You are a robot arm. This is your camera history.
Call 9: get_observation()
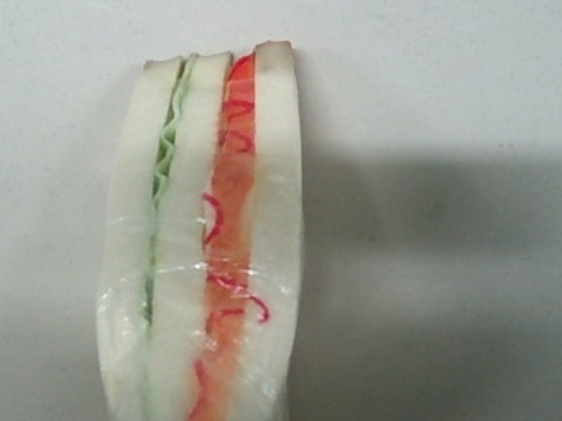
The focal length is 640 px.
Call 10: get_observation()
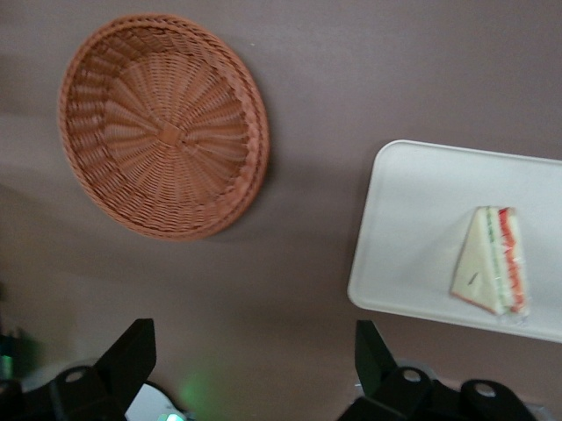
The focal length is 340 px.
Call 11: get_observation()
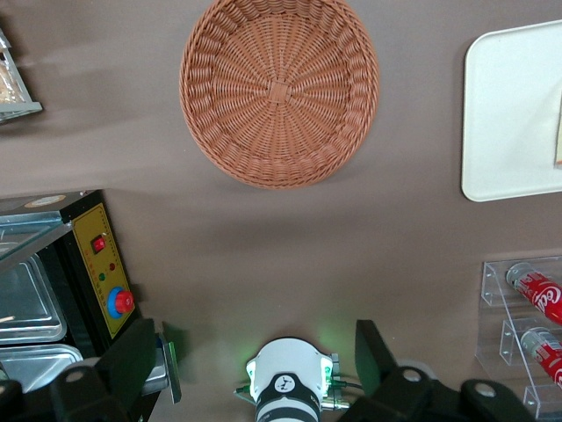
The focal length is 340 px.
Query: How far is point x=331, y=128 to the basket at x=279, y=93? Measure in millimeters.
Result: 101 mm
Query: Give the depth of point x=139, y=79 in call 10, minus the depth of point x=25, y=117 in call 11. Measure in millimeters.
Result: -114 mm
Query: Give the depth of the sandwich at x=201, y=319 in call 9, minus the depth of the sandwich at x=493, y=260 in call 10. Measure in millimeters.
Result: -299 mm
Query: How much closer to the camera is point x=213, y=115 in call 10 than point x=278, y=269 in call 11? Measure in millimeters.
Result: 201 mm
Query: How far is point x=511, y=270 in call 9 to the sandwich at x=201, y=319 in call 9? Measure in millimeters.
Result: 120 mm
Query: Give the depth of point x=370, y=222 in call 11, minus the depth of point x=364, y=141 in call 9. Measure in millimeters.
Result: 421 mm
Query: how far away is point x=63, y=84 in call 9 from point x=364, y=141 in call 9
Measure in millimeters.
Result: 99 mm
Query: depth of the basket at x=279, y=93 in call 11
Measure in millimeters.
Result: 539 mm
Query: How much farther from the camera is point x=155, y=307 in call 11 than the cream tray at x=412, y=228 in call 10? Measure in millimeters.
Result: 221 mm
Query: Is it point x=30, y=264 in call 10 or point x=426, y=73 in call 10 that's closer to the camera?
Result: point x=426, y=73 in call 10
